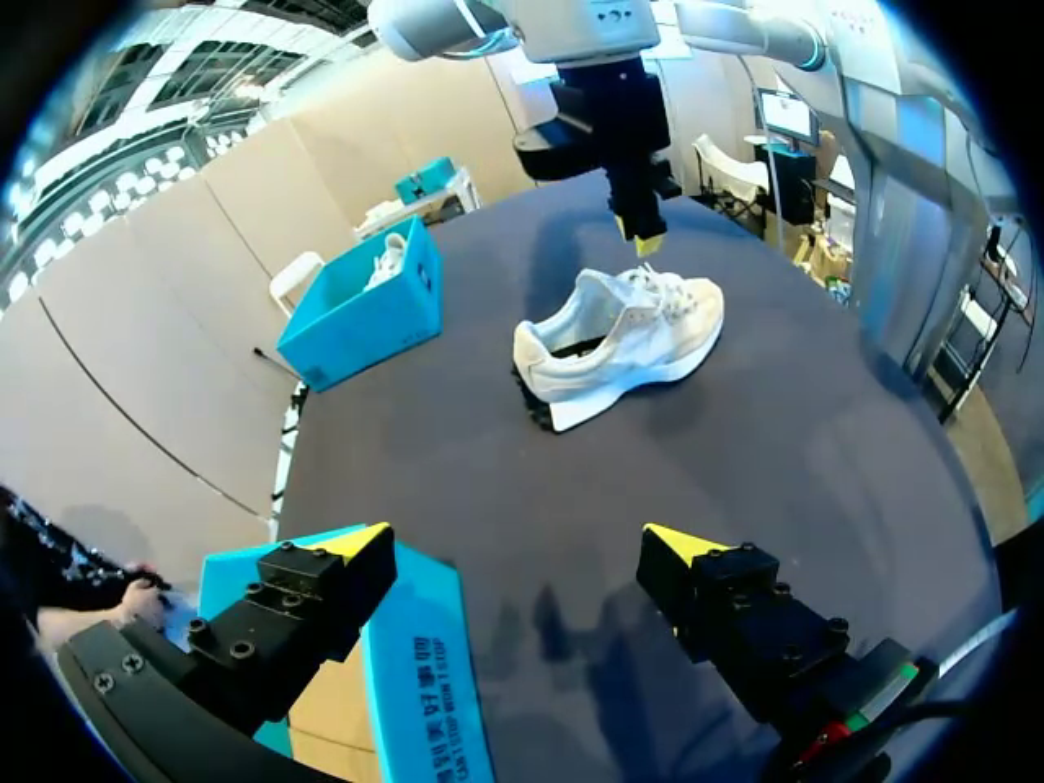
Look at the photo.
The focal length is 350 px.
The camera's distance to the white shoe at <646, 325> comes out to 33.1cm.
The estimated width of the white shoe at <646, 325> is 13.7cm.
